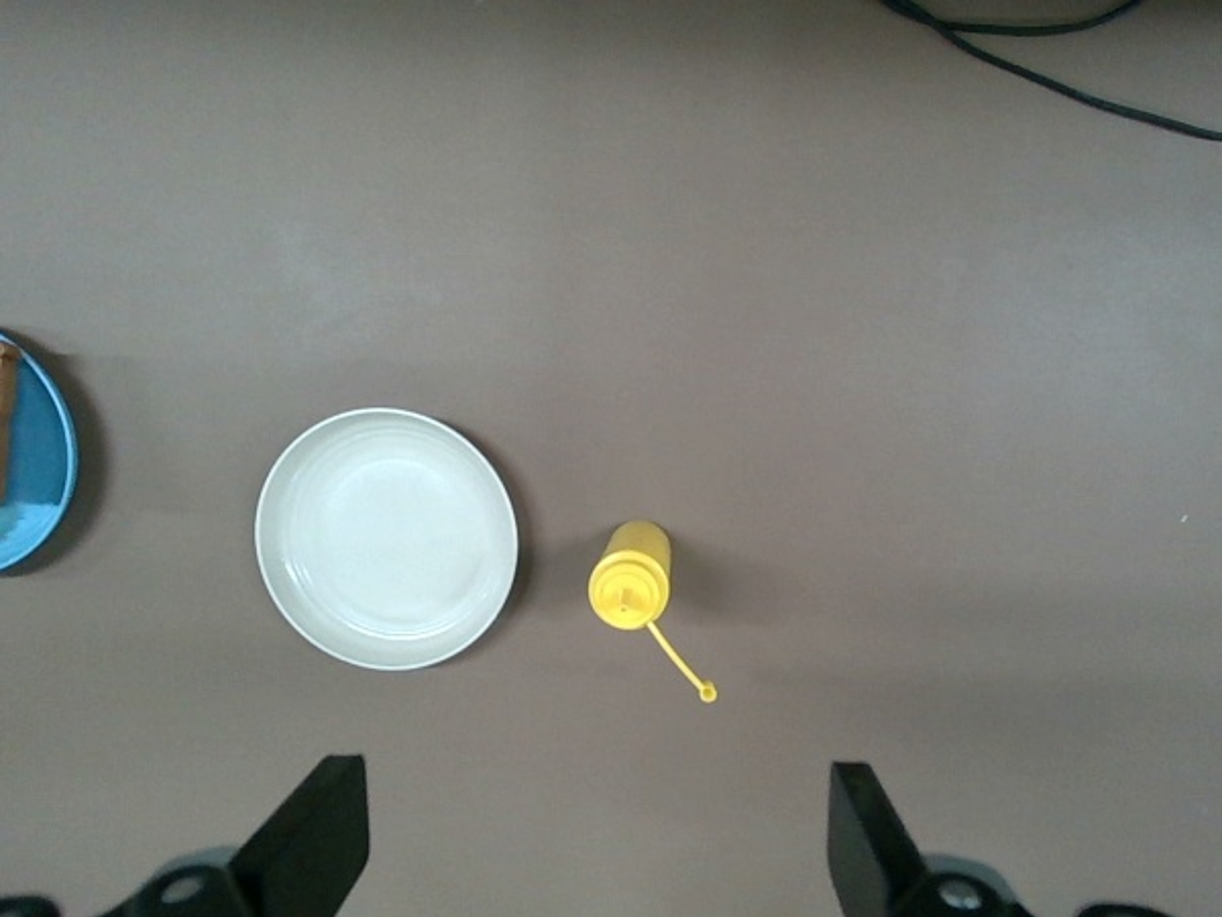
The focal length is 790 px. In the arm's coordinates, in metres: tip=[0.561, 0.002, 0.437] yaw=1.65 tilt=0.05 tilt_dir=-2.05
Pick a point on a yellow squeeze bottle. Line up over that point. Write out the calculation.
Yellow squeeze bottle: pixel (632, 575)
Where the gripper would land: (662, 519)
Error right in the picture ≈ -0.012 m
Error up in the picture ≈ -0.012 m
Picture right, in the arm's axes = (cos(yaw), sin(yaw)) = (cos(1.65), sin(1.65)) = (-0.079, 0.997)
Picture up, in the arm's axes = (-sin(yaw), cos(yaw)) = (-0.997, -0.079)
Move = error right × picture right + error up × picture up = -0.012 × (-0.079, 0.997) + (-0.012) × (-0.997, -0.079) = (0.013, -0.011) m
Target = tip + move = (0.561, 0.002) + (0.013, -0.011) = (0.574, -0.009) m
Length of the move = √(0.013² + (-0.011)²) = 0.017 m
Lined up before the move (within 0.02 m)? 0.017 < 0.02, so yes
